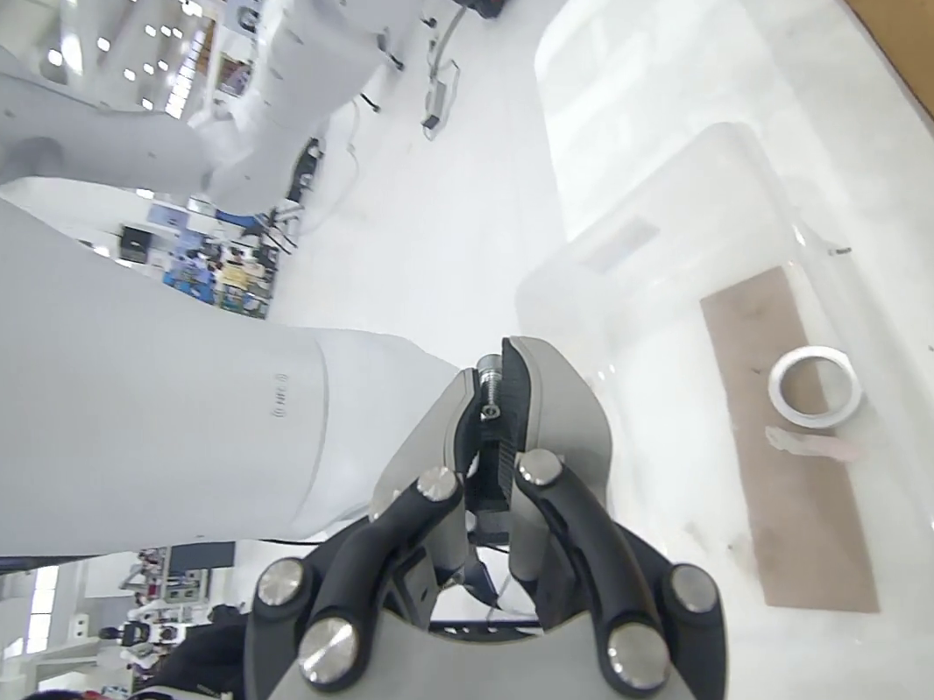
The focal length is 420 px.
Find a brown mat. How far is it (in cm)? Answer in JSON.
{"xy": [805, 537], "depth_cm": 24.9}
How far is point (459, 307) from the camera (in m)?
1.94
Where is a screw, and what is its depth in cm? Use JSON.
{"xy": [491, 375], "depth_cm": 12.6}
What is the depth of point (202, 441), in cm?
30.7
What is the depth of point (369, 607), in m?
0.07
